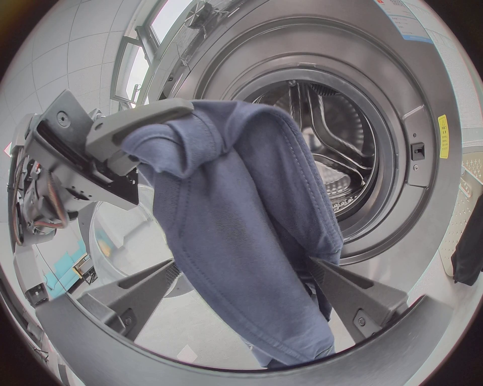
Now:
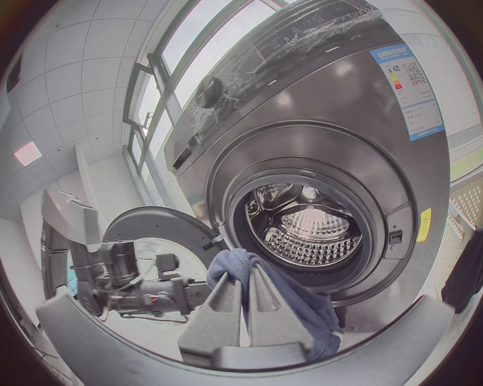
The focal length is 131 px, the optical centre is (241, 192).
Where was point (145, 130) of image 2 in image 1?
[133, 105]
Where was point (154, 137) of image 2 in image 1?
hidden
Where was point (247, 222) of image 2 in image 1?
hidden
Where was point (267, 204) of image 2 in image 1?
hidden
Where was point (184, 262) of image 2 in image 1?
hidden
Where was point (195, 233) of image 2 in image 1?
hidden
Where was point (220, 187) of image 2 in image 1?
hidden
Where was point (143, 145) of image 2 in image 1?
hidden
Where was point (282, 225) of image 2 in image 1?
hidden
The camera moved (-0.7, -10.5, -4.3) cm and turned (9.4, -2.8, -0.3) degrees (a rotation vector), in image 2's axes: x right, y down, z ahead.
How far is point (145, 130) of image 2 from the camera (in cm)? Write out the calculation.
In image 1: (133, 105)
Lens distortion: too large to triangulate
Depth by eye ~ 205.7 cm
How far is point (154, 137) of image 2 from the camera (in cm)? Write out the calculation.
In image 1: hidden, so can't triangulate
Depth by eye ~ 197.3 cm
